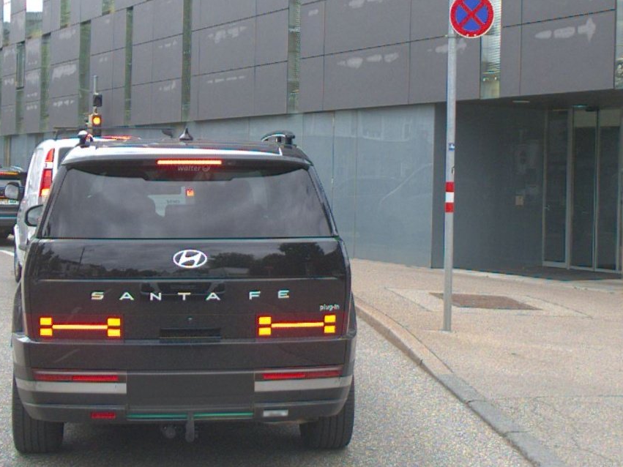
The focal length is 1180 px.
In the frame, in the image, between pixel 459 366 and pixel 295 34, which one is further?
pixel 295 34

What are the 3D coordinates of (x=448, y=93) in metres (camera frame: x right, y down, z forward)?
(2.32, -2.27, 20.22)

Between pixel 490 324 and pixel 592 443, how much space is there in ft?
16.3

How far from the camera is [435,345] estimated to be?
1035cm

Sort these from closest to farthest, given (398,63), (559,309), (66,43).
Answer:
1. (559,309)
2. (398,63)
3. (66,43)

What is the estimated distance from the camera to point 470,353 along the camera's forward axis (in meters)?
9.95

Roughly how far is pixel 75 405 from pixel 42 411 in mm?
287

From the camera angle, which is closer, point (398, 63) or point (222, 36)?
point (398, 63)

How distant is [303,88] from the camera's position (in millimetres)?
24451

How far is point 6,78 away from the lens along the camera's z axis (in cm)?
4416

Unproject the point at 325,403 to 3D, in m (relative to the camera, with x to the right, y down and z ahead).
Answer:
(0.07, 0.80, 5.91)

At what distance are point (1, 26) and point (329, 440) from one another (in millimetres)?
40854

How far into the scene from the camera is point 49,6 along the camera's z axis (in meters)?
39.4

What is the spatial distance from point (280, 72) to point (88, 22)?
13066 mm

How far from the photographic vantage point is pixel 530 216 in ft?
71.8

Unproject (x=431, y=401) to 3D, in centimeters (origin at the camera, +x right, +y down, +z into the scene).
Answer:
(82, 109, 821)

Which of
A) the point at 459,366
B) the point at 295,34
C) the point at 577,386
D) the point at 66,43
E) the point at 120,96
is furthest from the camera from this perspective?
the point at 66,43

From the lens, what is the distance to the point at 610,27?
55.6 feet

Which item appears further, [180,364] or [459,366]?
[459,366]

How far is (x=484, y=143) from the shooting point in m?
21.3

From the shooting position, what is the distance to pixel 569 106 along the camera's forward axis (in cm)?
2123

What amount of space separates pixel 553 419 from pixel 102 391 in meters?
3.10

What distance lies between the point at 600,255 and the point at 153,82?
13598 millimetres
